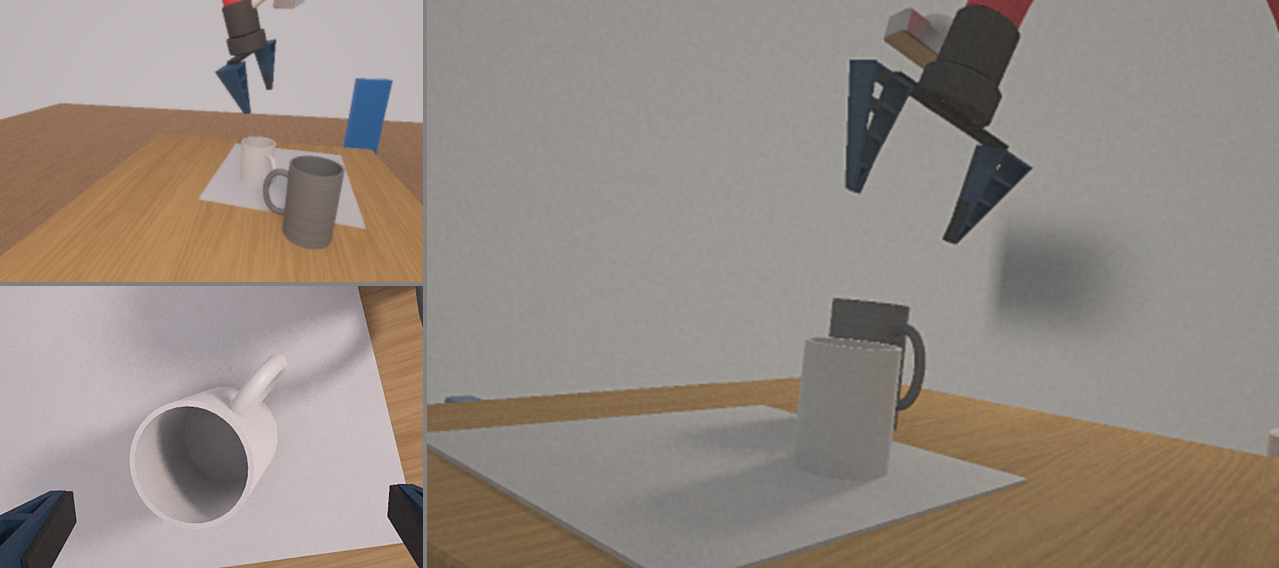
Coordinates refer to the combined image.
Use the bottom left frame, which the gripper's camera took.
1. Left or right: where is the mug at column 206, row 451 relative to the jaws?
Left
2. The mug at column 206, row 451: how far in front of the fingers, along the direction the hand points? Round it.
About 18 centimetres
